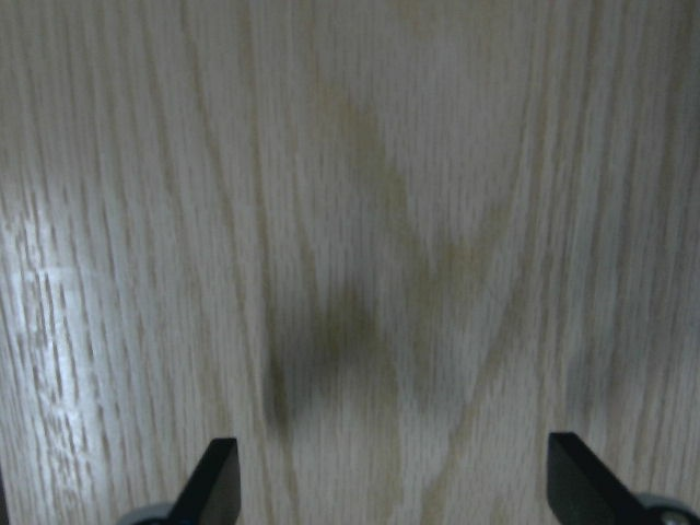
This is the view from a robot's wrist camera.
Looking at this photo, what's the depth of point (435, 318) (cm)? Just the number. 17.8
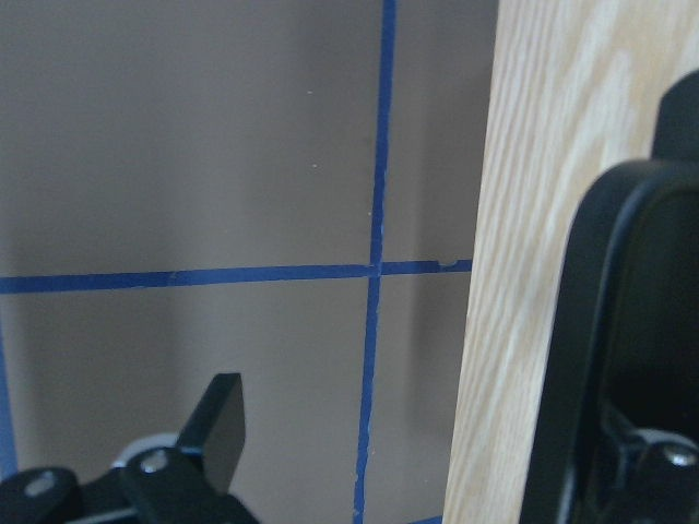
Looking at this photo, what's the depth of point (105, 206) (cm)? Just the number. 29.1
